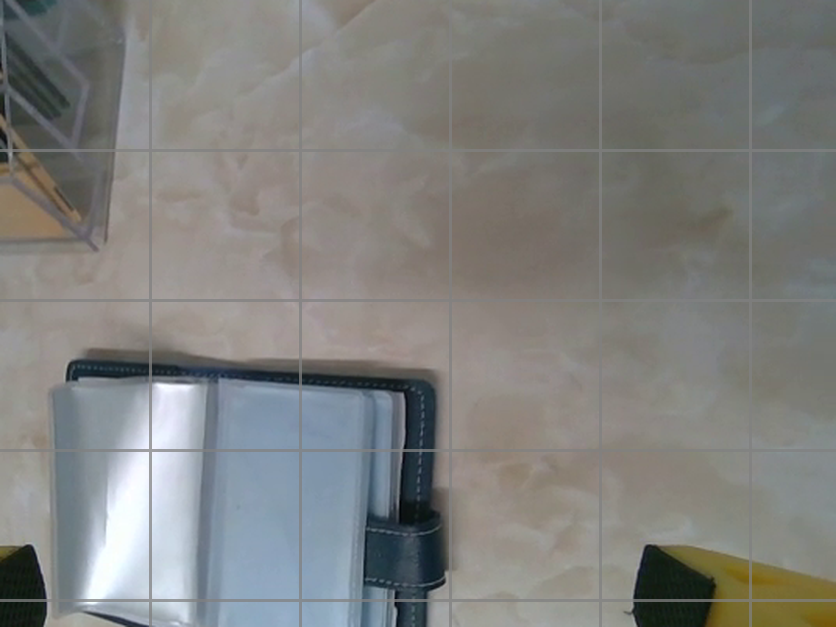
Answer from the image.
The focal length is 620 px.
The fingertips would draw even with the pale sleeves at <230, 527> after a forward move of 10.0 centimetres.
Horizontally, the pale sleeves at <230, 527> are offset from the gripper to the left.
